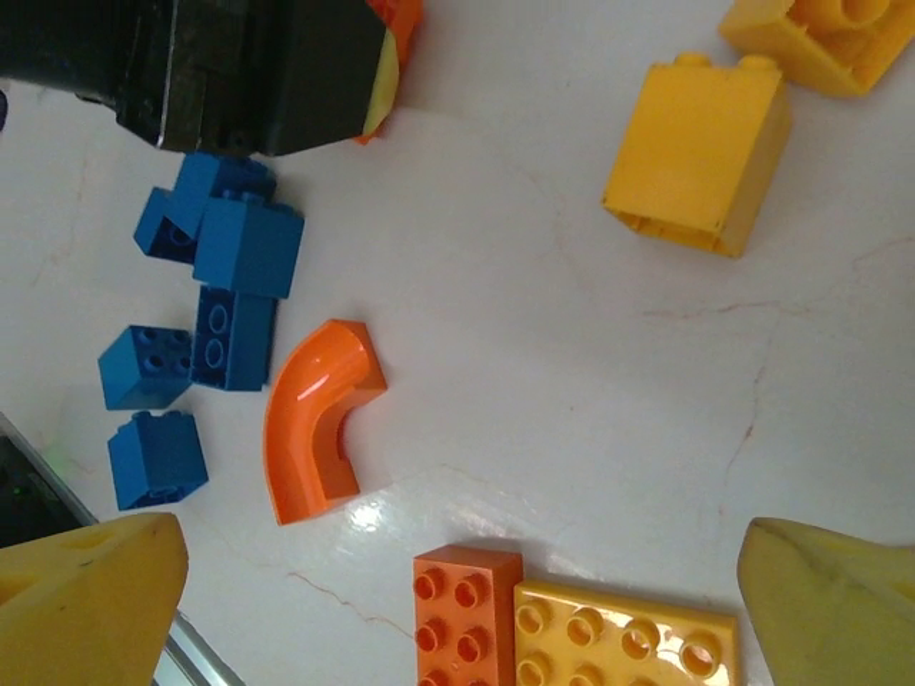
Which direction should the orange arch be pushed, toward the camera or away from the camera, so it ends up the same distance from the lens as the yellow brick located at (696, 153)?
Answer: toward the camera
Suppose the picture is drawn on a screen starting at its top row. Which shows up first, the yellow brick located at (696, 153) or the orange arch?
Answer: the yellow brick
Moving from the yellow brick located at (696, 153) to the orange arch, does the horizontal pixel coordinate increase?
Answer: no
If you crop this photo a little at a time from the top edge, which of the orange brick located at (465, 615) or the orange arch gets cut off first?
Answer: the orange arch
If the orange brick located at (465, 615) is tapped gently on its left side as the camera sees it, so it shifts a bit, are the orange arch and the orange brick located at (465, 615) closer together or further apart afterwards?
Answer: further apart
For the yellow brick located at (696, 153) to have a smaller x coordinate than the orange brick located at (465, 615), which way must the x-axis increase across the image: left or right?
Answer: left
